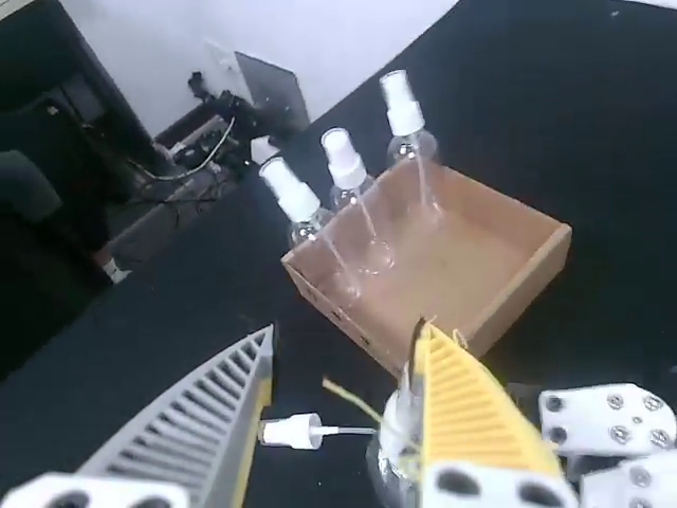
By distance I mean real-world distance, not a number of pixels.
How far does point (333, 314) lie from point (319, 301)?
15mm

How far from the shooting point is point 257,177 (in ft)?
1.703

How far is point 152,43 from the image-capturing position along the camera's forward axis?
1.431 meters

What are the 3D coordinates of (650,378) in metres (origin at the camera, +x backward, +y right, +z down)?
(-0.309, 0.209, 0.085)

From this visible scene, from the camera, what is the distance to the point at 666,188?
38.7 cm

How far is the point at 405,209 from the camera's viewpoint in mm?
414

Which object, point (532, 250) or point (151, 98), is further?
point (151, 98)

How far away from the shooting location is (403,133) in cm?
33.2

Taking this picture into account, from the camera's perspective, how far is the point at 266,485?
33.7 centimetres

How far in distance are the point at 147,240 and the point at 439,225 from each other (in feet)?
2.741

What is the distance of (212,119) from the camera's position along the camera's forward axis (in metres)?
1.376

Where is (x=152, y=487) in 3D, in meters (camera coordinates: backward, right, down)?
(-0.072, -0.026, 0.036)

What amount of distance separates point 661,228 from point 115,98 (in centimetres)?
134.5

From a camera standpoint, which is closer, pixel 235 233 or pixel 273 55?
pixel 235 233

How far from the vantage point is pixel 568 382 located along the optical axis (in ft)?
1.048

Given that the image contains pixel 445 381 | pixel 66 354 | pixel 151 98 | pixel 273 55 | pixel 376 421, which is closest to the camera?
pixel 445 381

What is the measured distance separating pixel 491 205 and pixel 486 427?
30.9 cm

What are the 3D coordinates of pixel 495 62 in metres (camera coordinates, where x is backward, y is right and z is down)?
(-0.516, 0.182, -0.196)

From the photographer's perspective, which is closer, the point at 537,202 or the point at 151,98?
the point at 537,202

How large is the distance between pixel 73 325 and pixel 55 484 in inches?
17.88

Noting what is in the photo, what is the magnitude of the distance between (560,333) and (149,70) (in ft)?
4.855

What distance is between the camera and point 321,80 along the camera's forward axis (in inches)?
41.45

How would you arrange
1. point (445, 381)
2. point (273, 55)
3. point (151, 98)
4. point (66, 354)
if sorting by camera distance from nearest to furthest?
1. point (445, 381)
2. point (66, 354)
3. point (273, 55)
4. point (151, 98)
